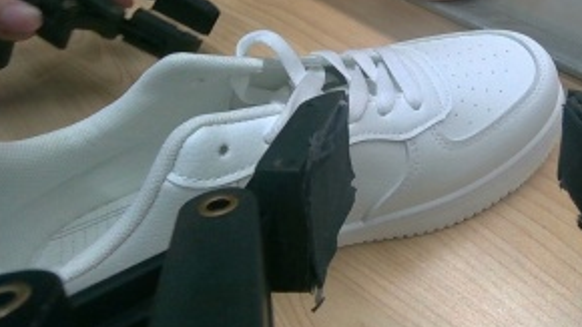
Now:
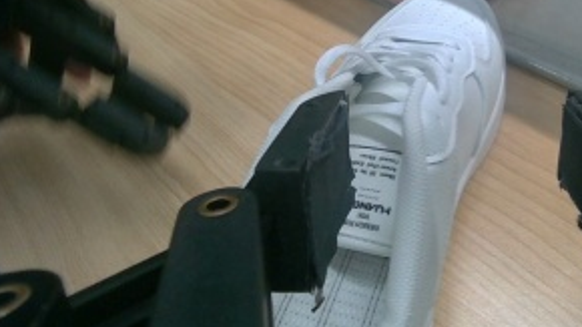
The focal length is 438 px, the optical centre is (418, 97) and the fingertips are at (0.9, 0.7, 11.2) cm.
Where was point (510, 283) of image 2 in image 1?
[524, 283]
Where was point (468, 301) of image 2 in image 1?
[480, 301]
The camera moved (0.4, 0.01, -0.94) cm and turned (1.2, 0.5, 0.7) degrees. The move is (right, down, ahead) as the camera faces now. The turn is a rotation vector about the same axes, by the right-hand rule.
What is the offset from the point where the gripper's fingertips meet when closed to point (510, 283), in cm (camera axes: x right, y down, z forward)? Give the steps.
Same point in image 1: (524, 283)
Lens distortion: small
With the camera's turn undone = (524, 283) rotated by (-1.2, -0.5, -0.7) degrees = (523, 292)
Parallax in x = 523 − 510 = 13 px
Pixels from centre = 523 − 418 = 105 px
Depth = (focal length × move right − pixels from centre × move ahead) ÷ parallax = (438 × 0.4 − 105 × (-0.94)) ÷ 13 = (175.2 − (-98.7)) ÷ 13 = 273.9 ÷ 13 = 21.1 cm
Right of the camera = (x − centre x) × depth ÷ focal length = (510 − 418) × 21.1 ÷ 438 = 4.4 cm
Down from the camera = (y − centre y) × depth ÷ focal length = (283 − 97) × 21.1 ÷ 438 = 9.0 cm
Offset = (right, down, depth) − fingertips = (4.4, 9.0, 21.1) − (0.9, 0.7, 11.2) = (3.5, 8.3, 9.9) cm
Would closing now pinch that exact spot? no
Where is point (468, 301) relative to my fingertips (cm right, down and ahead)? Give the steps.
Same point in image 1: (480, 301)
Lens distortion: small
With the camera's turn undone = (480, 301) rotated by (-1.2, -0.5, -0.7) degrees = (479, 311)
Parallax in x = 479 − 468 = 11 px
Pixels from centre = 479 − 418 = 61 px
Depth = (focal length × move right − pixels from centre × move ahead) ÷ parallax = (438 × 0.4 − 61 × (-0.94)) ÷ 11 = (175.2 − (-57.34)) ÷ 11 = 232.54 ÷ 11 = 21.1 cm
Right of the camera = (x − centre x) × depth ÷ focal length = (468 − 418) × 21.1 ÷ 438 = 2.4 cm
Down from the camera = (y − centre y) × depth ÷ focal length = (301 − 97) × 21.1 ÷ 438 = 9.8 cm
Offset = (right, down, depth) − fingertips = (2.4, 9.8, 21.1) − (0.9, 0.7, 11.2) = (1.5, 9.1, 9.9) cm
Would closing now pinch that exact spot? no
